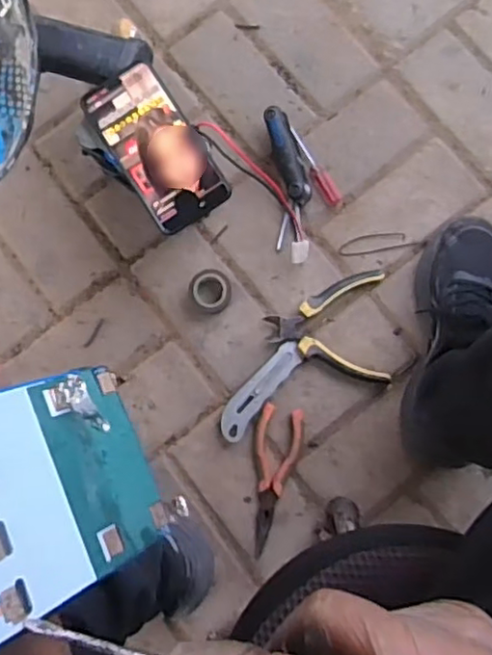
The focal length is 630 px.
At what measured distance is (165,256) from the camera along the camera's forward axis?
0.737 metres

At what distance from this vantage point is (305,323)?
719 millimetres

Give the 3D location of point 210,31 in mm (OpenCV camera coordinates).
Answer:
(-44, -369, 743)

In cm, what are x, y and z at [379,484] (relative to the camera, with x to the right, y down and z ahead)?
(14.8, 17.2, 72.1)

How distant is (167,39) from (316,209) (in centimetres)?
28.6

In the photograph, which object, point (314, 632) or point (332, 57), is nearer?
point (314, 632)

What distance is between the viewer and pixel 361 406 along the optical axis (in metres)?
0.725

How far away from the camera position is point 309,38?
73.7cm

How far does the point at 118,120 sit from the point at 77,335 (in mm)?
268

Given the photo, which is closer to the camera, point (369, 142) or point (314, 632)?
point (314, 632)

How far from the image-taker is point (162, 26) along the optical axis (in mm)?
743

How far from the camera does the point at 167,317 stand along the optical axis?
28.90 inches

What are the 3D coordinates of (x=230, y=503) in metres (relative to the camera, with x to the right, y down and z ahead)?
(-0.018, 0.193, 0.722)

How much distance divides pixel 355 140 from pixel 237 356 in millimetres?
295

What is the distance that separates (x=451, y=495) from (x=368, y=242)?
0.295 m

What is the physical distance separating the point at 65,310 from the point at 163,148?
0.825 feet

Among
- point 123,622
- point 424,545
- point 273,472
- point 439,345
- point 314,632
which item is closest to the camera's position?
point 314,632

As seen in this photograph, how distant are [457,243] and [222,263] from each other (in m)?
0.264

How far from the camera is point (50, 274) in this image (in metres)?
0.736

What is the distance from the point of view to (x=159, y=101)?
1.917 ft

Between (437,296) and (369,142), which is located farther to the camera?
(369,142)

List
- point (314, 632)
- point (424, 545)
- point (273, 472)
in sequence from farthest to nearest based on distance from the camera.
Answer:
point (273, 472)
point (424, 545)
point (314, 632)

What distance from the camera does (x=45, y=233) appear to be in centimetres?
74.0
